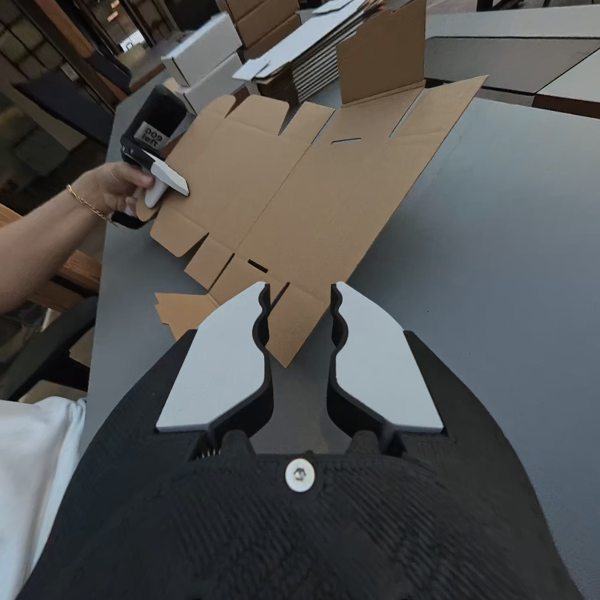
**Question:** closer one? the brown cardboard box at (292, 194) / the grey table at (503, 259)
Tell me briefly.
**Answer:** The grey table sits closer.

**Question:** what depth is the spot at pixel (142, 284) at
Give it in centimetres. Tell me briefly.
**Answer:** Roughly 38.0 cm.

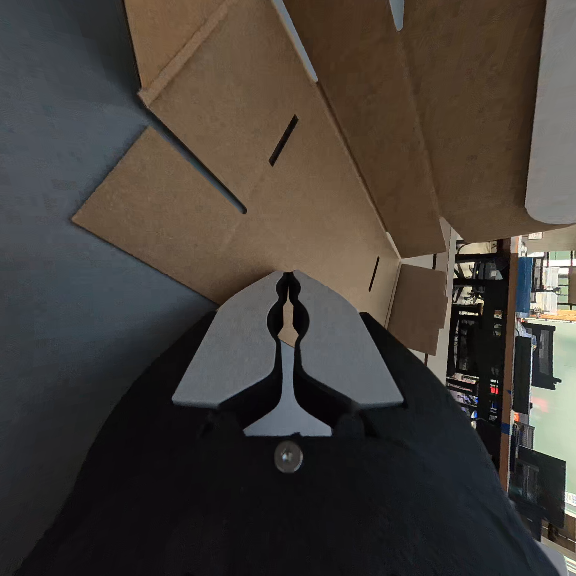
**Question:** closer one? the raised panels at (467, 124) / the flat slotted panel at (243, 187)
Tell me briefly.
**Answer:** The flat slotted panel sits closer.

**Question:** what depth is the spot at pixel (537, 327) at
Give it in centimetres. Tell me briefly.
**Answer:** Roughly 175.4 cm.

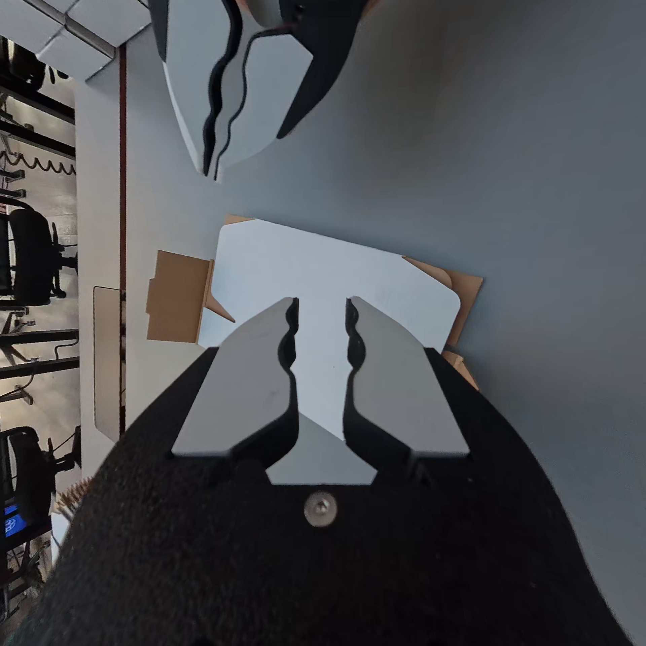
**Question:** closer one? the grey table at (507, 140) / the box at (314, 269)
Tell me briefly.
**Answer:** The grey table sits closer.

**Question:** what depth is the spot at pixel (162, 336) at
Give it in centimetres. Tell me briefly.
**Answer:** Roughly 30.0 cm.

